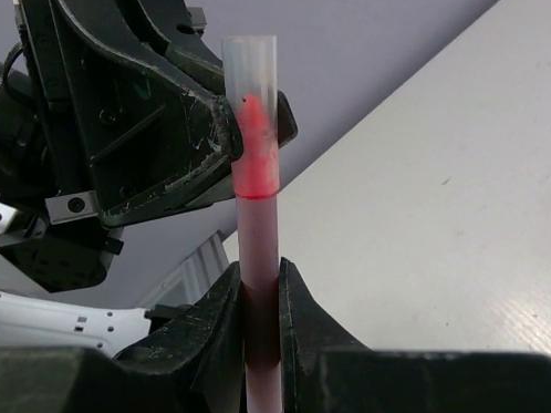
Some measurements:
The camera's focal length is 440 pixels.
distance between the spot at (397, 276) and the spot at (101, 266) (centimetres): 32.3
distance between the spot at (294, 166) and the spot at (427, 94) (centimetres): 23.6
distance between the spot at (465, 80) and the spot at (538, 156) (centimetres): 18.7
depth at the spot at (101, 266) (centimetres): 28.5
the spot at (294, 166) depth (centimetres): 73.7
